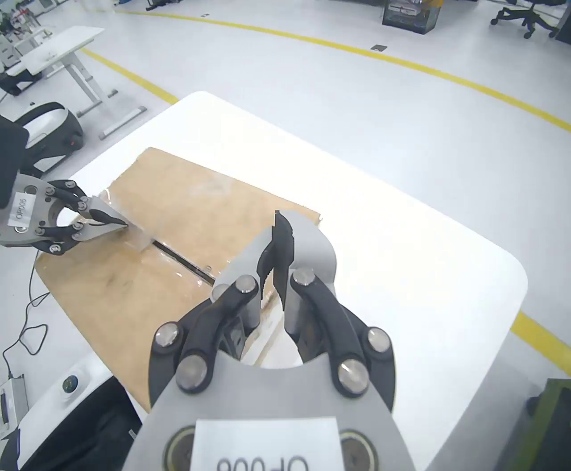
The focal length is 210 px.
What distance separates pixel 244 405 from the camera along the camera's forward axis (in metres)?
0.05

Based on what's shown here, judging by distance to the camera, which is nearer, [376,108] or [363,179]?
[363,179]

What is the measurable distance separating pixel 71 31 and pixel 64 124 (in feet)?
2.37

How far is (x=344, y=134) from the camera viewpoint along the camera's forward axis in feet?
4.63

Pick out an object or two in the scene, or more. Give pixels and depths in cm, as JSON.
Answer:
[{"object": "box", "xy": [178, 209], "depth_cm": 27.6}, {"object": "shiny tape", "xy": [140, 241], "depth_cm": 26.3}, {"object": "table", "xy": [401, 268], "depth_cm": 34.9}]

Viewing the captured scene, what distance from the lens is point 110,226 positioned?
0.26 m

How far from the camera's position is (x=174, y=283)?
0.23 m

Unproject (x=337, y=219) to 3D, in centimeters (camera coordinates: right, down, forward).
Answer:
(12.2, -2.0, 41.3)

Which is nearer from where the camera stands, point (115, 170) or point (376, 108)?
point (115, 170)

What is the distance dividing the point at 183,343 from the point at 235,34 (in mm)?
3360

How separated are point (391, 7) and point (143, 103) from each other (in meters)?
2.67

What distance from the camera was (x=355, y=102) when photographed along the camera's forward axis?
5.073ft

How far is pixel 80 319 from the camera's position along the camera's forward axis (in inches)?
9.01

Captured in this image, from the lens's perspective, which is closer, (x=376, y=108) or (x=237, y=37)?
(x=376, y=108)

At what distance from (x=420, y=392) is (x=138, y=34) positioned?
15.255 feet

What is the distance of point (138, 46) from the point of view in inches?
106.06

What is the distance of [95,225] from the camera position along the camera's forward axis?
24.5 cm

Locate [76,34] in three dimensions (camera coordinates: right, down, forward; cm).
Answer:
(-145.2, -145.4, 140.3)
